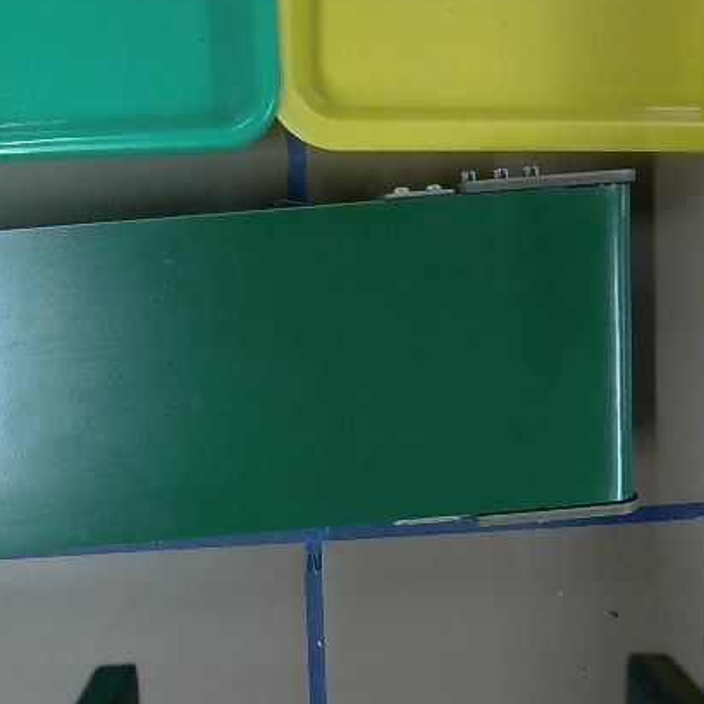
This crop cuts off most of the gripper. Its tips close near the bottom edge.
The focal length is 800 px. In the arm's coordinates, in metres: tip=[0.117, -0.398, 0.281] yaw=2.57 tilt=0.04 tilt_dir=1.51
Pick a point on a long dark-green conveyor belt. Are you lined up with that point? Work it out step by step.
Long dark-green conveyor belt: at (195, 389)
Where the gripper would land: (336, 453)
Error right in the picture ≈ -0.065 m
Error up in the picture ≈ 0.032 m
Picture right, in the arm's axes = (cos(yaw), sin(yaw)) = (cos(2.57), sin(2.57)) = (-0.841, 0.541)
Picture up, in the arm's axes = (-sin(yaw), cos(yaw)) = (-0.541, -0.841)
Move = error right × picture right + error up × picture up = -0.065 × (-0.841, 0.541) + 0.032 × (-0.541, -0.841) = (0.037, -0.062) m
New position = tip + move = (0.117, -0.398) + (0.037, -0.062) = (0.154, -0.460) m
Length of the move = √(0.037² + (-0.062)²) = 0.072 m
Lined up (within 0.02 m)? 0.072 ≥ 0.02, so no
